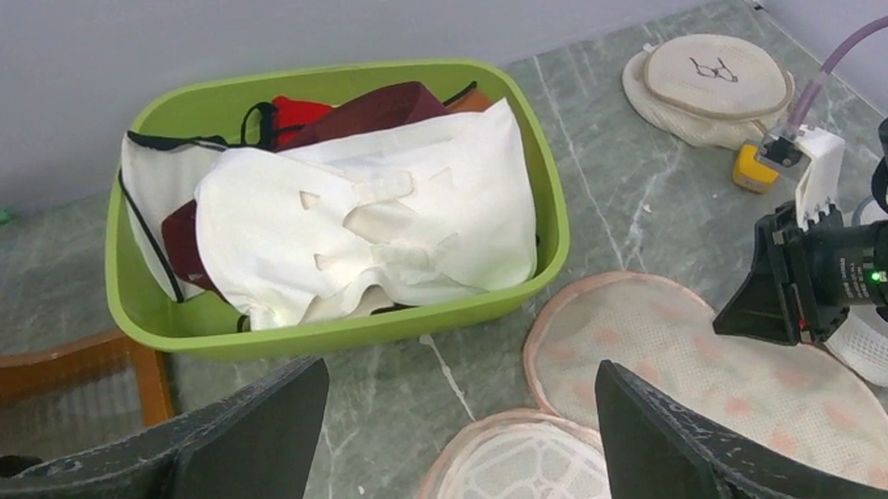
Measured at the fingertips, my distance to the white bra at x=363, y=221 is 32.2 cm.
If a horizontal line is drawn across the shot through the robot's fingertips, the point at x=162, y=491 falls below it.
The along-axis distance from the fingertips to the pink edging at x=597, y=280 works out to 26.9 cm.
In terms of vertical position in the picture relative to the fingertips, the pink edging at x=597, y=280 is further up.
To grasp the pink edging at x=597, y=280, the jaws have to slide right.
